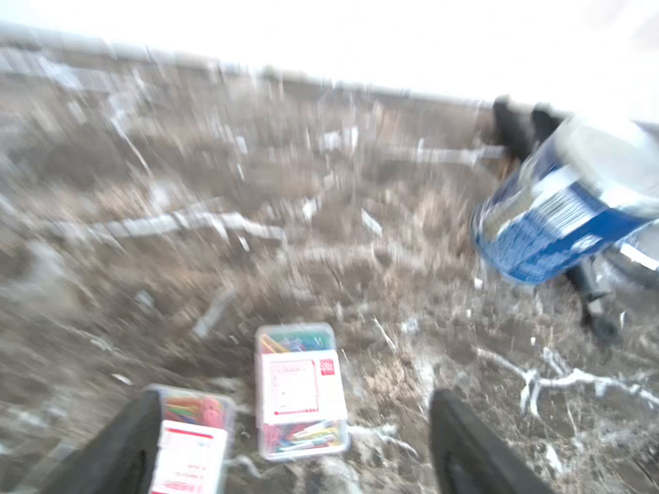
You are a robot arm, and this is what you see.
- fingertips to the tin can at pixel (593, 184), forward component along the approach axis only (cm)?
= 13.8
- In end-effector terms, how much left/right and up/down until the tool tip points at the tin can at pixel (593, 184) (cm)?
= 19.4 right, 1.2 up
